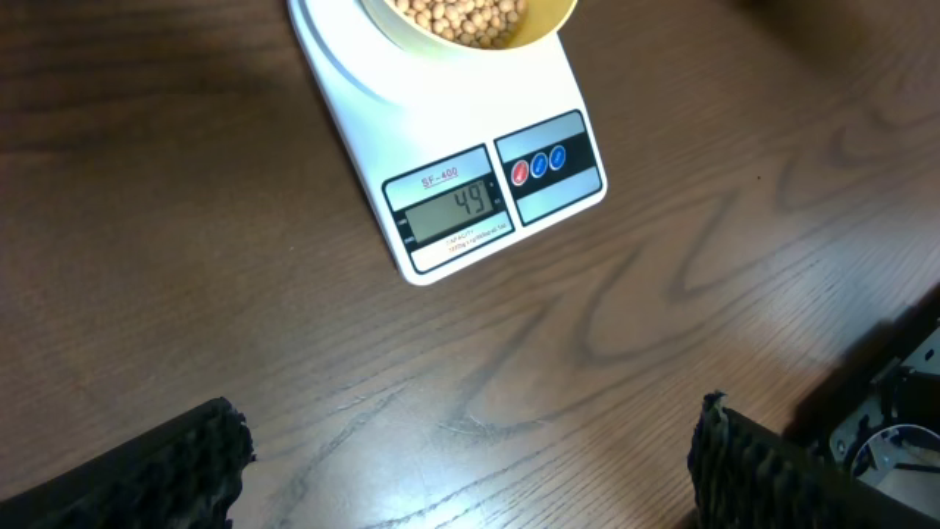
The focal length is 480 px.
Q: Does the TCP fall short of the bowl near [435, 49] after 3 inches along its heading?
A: yes
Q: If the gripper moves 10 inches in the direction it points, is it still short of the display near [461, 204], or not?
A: no
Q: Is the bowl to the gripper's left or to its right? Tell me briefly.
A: Left, as far as I can tell.
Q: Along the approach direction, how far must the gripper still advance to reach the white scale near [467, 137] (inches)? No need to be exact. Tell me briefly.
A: Something like 8 inches.
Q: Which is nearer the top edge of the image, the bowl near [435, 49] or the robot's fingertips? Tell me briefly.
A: The bowl near [435, 49] is closer to the top edge than the robot's fingertips.
